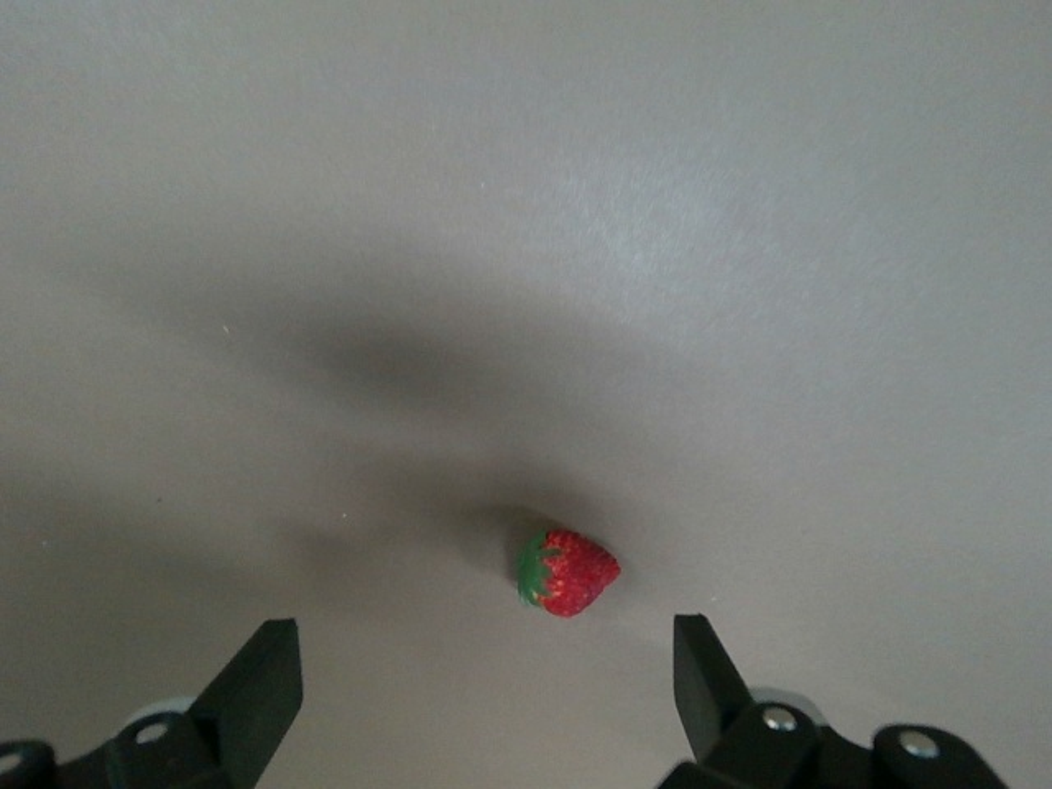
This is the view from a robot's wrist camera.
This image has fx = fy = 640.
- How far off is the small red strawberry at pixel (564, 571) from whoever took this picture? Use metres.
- 0.228 metres or so.
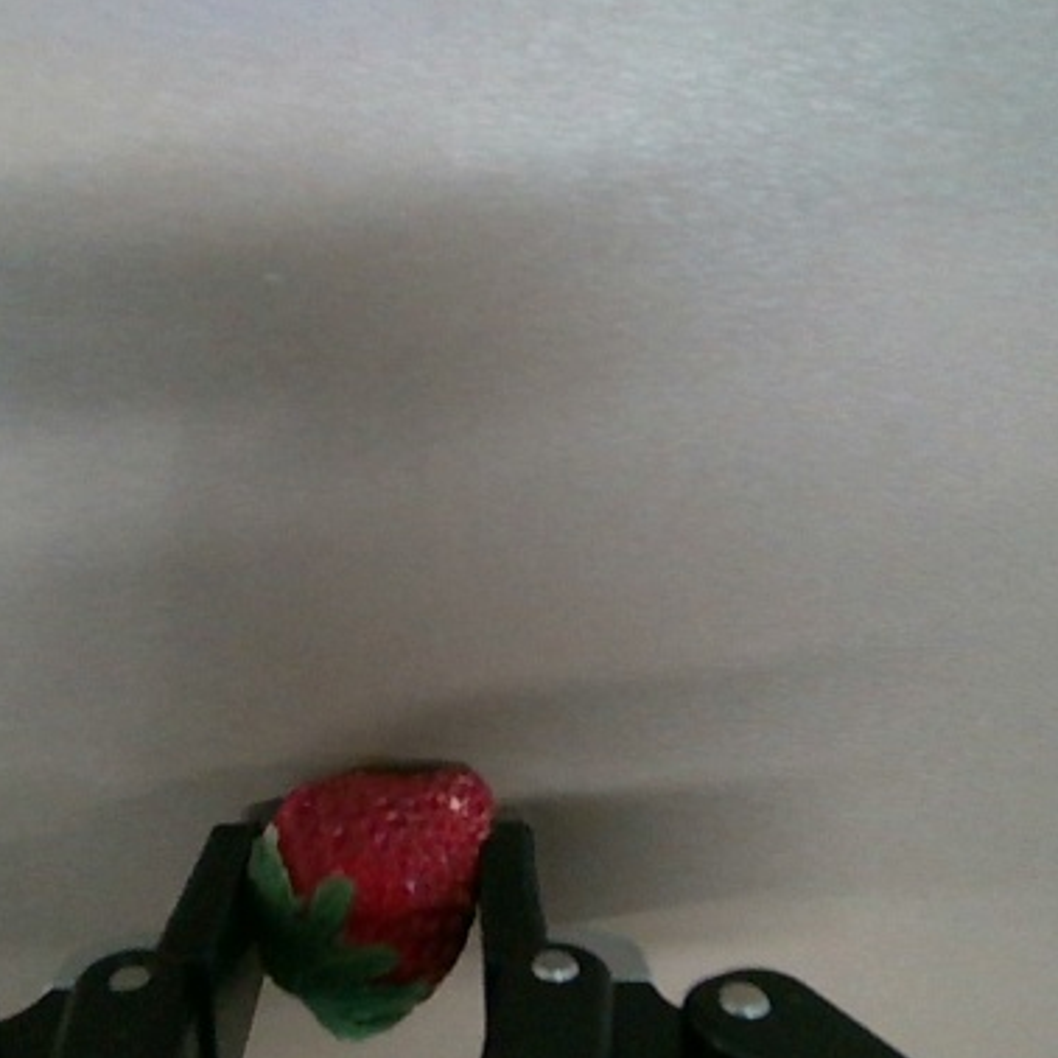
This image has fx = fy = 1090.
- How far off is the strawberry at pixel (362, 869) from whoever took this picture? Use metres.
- 0.138 metres or so.
